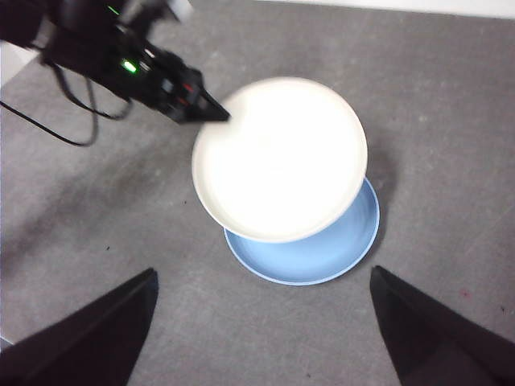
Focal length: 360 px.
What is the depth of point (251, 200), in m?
0.405
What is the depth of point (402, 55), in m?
0.631
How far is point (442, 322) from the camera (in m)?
0.084
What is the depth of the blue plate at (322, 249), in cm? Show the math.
Physical size ≈ 17.2 cm
Edges: (244, 266), (379, 218)
Apparent size = √((379 − 244)² + (266 − 218)²) = 143 px
Depth = focal length × physical size ÷ apparent size = 360 × 17.2 ÷ 143 = 43.3 cm
